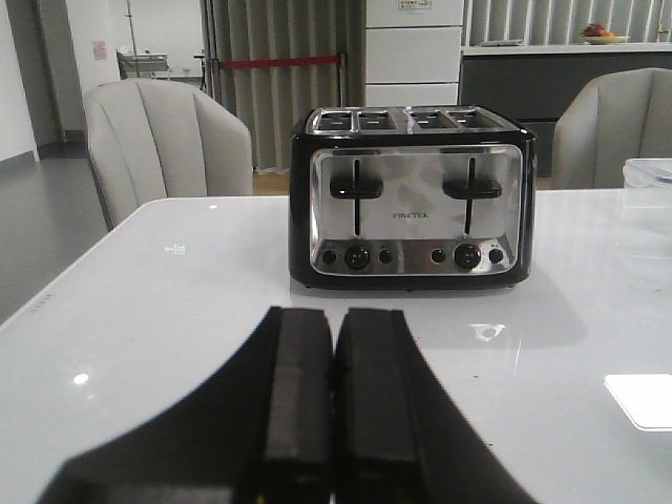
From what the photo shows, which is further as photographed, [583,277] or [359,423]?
[583,277]

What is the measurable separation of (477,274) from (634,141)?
1.36 m

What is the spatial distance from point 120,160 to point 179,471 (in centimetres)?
149.4

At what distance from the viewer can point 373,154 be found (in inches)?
20.11

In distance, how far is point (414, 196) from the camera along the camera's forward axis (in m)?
0.53

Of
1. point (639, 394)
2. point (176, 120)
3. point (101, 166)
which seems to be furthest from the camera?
point (176, 120)

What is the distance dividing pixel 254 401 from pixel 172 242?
68.5cm

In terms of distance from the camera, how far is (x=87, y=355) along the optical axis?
0.47 m

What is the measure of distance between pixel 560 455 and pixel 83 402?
0.35 meters

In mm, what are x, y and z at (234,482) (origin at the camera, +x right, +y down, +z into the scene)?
(-12, 30, 61)

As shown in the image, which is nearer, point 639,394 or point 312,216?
point 639,394

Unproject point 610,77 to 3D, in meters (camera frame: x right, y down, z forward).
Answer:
(0.847, -0.468, 1.607)

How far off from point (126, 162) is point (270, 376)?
1488mm

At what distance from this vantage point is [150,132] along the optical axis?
152.5 centimetres

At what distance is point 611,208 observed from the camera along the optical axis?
823 millimetres

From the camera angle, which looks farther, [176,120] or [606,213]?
[176,120]

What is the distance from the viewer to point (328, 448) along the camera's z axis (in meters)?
0.07

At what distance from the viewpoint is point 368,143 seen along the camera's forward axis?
51.0 centimetres

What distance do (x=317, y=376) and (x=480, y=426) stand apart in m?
0.33

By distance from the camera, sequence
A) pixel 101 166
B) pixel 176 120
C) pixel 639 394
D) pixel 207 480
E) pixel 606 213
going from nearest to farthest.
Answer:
1. pixel 207 480
2. pixel 639 394
3. pixel 606 213
4. pixel 101 166
5. pixel 176 120

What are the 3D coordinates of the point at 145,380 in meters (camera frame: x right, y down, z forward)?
(-0.160, 0.127, 0.434)

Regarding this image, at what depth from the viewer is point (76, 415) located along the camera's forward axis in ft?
1.29

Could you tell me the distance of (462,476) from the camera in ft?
0.22
